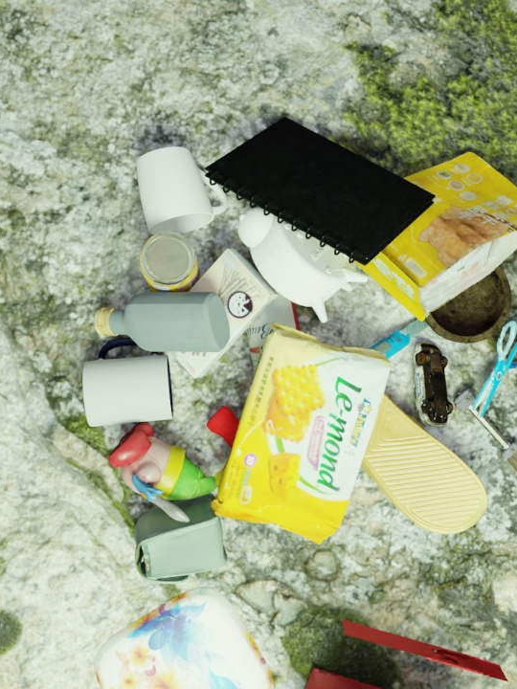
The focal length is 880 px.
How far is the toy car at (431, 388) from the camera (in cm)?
115.0
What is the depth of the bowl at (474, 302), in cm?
115.5
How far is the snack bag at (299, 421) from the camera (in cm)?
104.5
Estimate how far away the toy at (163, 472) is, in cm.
104.7
